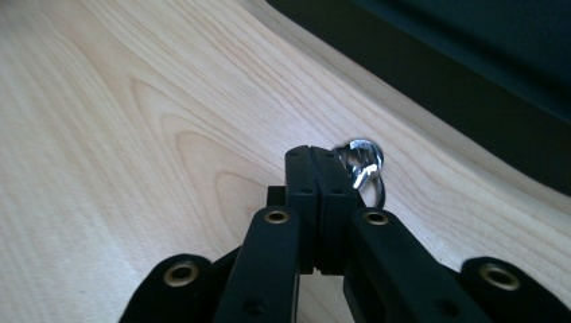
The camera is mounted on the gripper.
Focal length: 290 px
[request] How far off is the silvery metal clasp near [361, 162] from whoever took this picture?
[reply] about 10.3 centimetres
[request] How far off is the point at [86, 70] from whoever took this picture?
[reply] about 15.6 centimetres
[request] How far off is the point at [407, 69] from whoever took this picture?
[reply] about 13.0 centimetres
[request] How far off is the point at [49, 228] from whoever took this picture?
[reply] about 11.4 centimetres
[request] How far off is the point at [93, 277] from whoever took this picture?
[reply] about 10.5 centimetres
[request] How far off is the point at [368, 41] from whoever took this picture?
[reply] about 13.7 centimetres
